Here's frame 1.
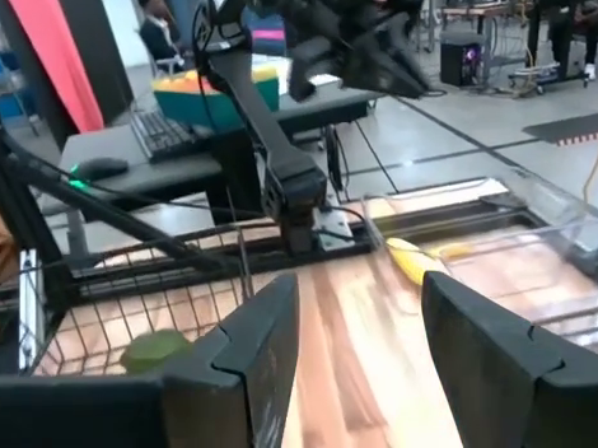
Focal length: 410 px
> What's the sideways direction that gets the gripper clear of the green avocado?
Right
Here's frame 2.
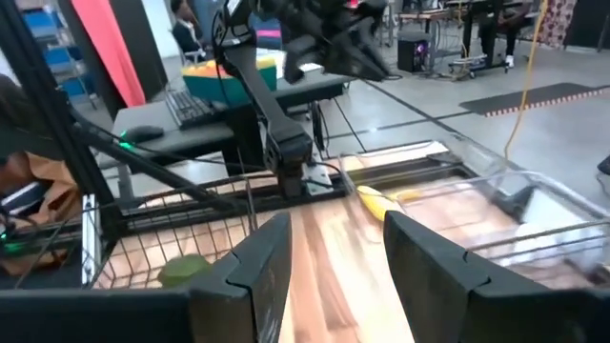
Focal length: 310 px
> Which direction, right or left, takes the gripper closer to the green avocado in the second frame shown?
Left
